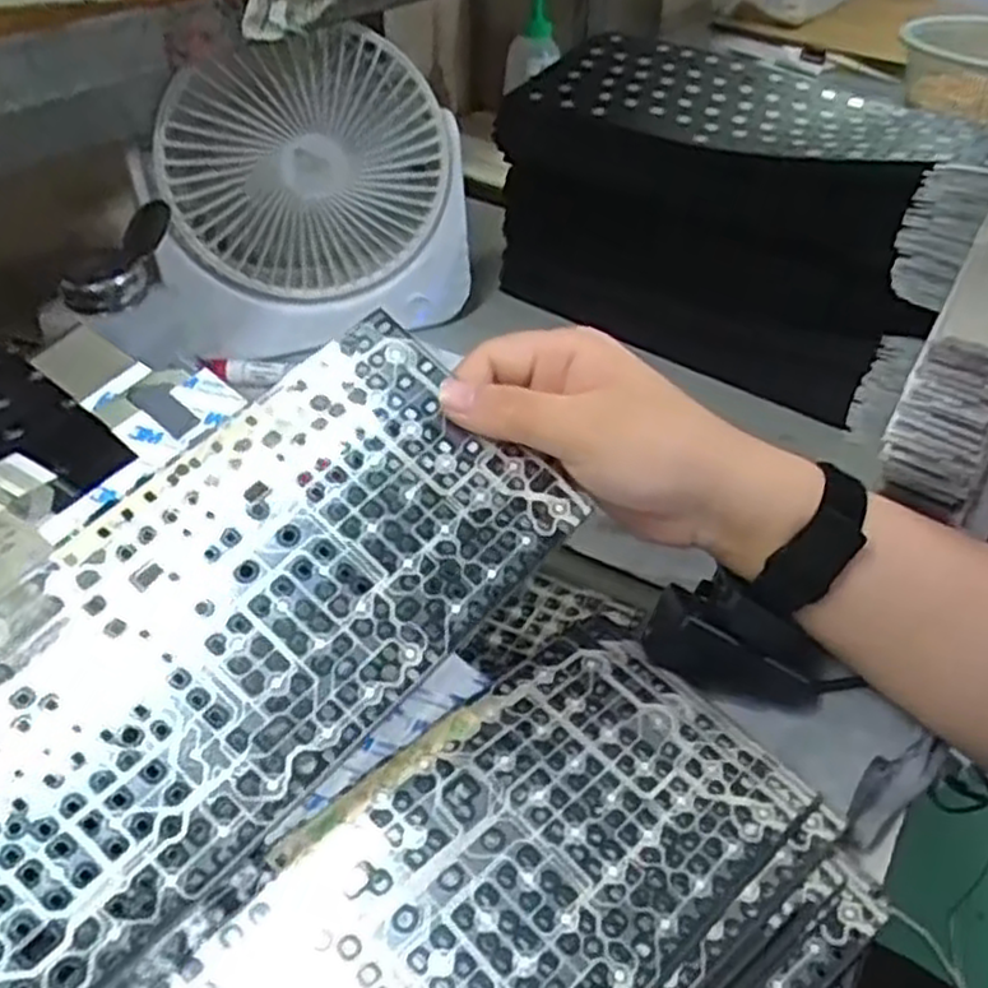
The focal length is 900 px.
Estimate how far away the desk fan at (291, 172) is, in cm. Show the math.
Endpoints: (315, 31), (313, 348)
True size: about 19.2 cm
Apparent size = sqrt((315 - 313)^2 + (348 - 31)^2) = 317 px
Depth = focal length * true size / apparent size = 900 * 19.2 / 317 = 54.5 cm
